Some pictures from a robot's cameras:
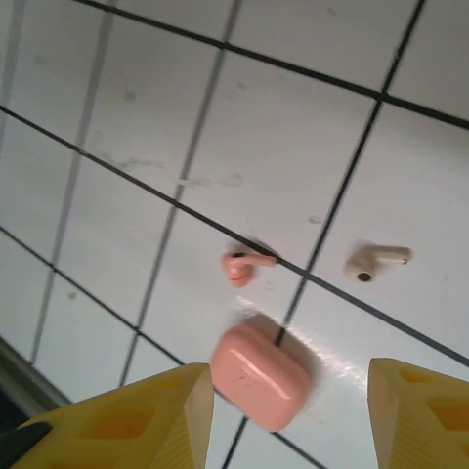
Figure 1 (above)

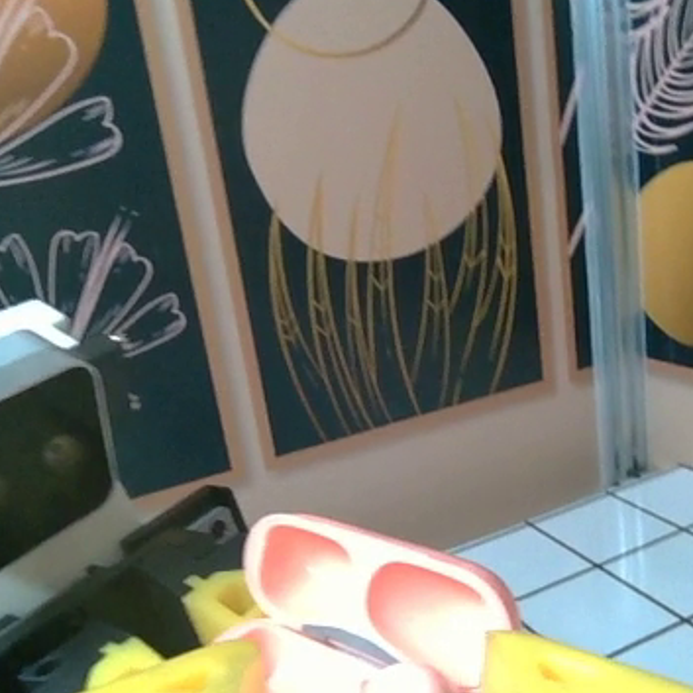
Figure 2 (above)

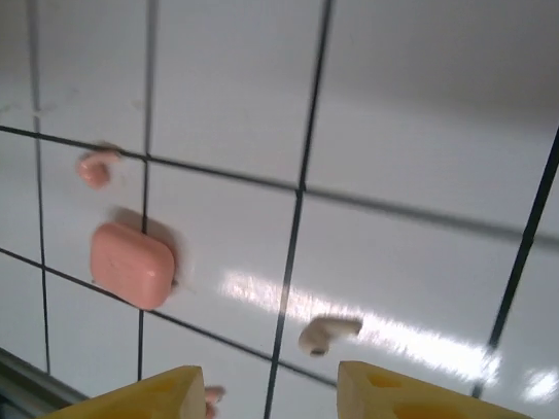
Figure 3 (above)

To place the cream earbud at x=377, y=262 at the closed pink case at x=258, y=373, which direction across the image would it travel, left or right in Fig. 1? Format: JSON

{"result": "left"}

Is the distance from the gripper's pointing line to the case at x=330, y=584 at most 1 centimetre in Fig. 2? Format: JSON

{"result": false}

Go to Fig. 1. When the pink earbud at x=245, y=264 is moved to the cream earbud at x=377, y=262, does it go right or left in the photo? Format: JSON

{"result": "right"}

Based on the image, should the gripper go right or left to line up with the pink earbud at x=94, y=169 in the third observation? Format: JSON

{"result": "left"}

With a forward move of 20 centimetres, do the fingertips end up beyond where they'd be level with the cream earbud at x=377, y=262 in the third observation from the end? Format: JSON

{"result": true}

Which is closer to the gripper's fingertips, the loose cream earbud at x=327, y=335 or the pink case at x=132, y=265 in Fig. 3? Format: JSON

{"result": "loose cream earbud"}

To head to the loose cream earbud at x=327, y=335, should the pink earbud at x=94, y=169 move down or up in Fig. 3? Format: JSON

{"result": "down"}

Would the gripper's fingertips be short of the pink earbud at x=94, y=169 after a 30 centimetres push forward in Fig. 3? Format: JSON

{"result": false}

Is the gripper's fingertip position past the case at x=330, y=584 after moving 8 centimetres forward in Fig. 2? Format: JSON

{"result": true}

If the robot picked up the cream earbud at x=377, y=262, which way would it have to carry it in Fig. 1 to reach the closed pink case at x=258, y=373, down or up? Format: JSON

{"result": "down"}

